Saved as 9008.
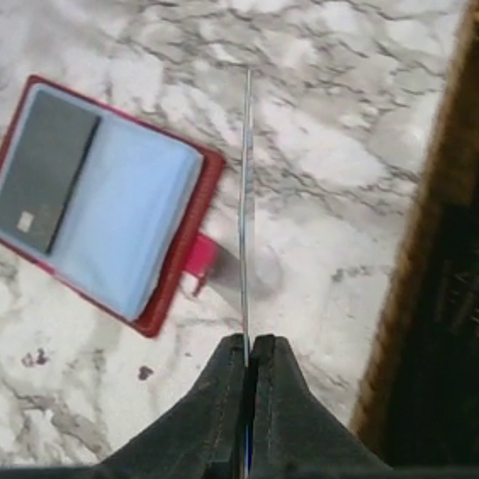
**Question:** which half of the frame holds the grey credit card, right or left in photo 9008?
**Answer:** Left.

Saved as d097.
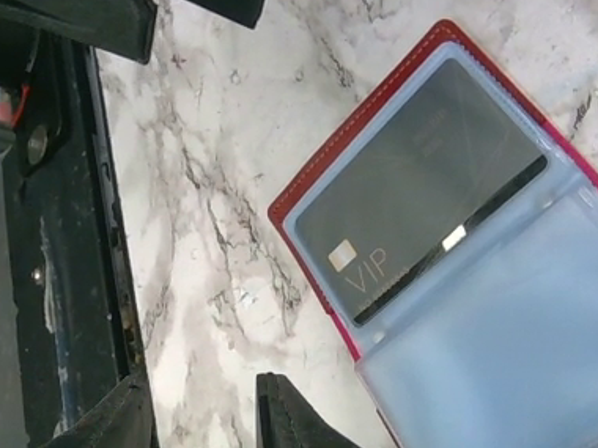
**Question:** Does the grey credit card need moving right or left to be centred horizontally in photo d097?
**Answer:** Left.

